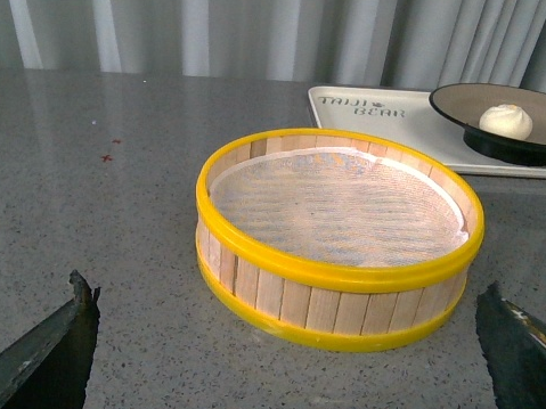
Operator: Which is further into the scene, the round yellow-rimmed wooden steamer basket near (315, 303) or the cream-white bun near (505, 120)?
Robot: The cream-white bun.
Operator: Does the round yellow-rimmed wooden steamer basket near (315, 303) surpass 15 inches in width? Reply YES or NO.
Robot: NO.
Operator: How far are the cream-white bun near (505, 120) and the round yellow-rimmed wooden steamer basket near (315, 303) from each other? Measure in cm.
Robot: 41.4 centimeters.
